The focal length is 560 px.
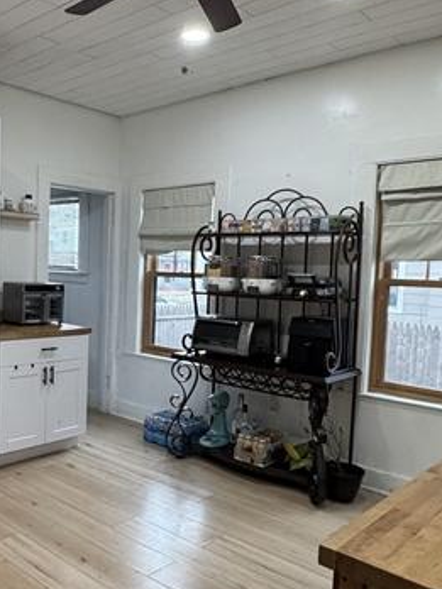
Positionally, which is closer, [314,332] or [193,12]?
[193,12]

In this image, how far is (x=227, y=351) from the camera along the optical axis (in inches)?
160

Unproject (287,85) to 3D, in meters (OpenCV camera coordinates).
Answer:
(0.44, -1.50, 4.22)

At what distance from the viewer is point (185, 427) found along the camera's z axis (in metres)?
4.32

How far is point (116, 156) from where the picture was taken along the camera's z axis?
17.0 ft

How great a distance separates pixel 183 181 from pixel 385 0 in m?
2.12

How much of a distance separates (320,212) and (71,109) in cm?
234

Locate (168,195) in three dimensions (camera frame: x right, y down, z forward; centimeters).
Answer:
(-49, -86, 488)

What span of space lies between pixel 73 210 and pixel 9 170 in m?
1.46

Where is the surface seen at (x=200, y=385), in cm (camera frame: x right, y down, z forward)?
(-20, 75, 468)

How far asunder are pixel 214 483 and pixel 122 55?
114 inches

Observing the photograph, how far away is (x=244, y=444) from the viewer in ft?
13.0

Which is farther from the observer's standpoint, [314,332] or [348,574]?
[314,332]

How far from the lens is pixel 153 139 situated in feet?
16.3

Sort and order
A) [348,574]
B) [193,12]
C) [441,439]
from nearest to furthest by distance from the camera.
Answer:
1. [348,574]
2. [193,12]
3. [441,439]

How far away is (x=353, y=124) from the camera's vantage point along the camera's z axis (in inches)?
155

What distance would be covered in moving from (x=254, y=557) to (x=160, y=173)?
324 centimetres

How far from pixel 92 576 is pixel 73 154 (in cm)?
349

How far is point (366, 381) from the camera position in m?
3.92

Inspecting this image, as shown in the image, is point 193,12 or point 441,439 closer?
point 193,12

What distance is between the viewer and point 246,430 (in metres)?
4.07

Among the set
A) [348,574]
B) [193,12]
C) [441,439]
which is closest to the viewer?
[348,574]

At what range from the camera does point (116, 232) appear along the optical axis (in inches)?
204
